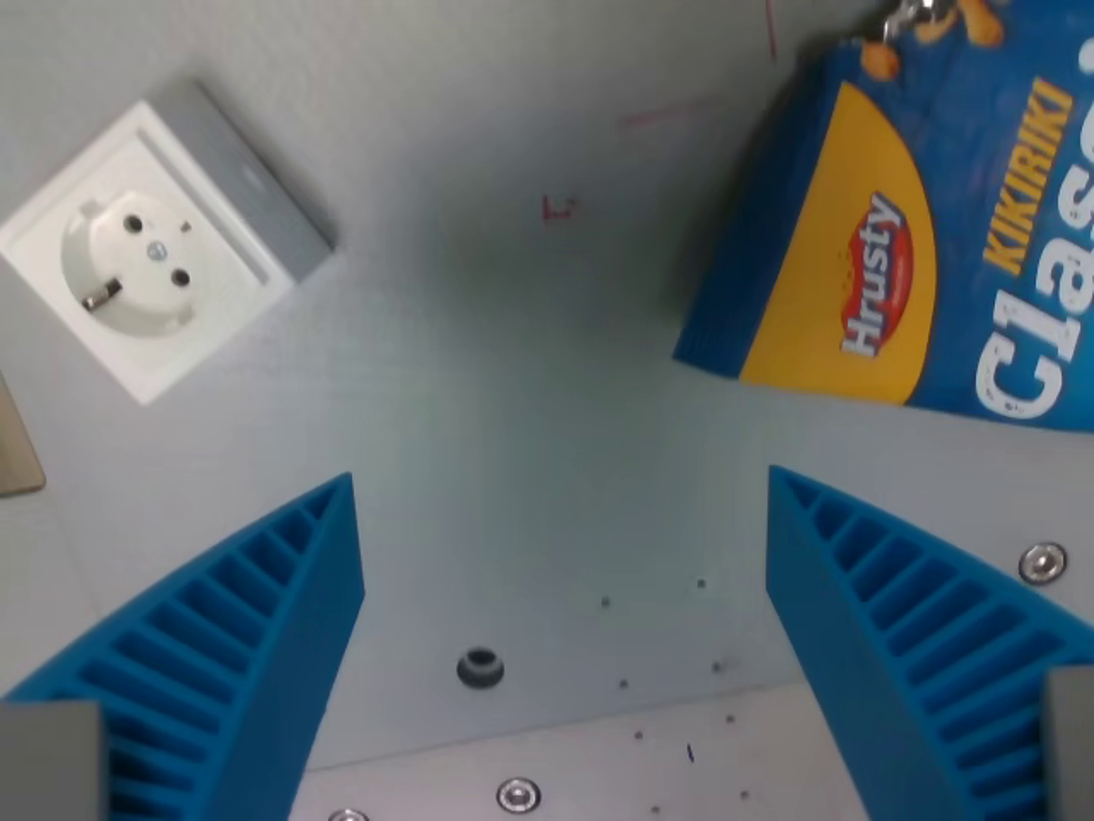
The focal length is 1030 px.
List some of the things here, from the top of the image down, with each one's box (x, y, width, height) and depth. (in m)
blue snack bag: [675, 0, 419, 431]; 0.297 m
white power socket: [0, 84, 332, 320]; 0.294 m
wooden block: [0, 376, 46, 120]; 0.358 m

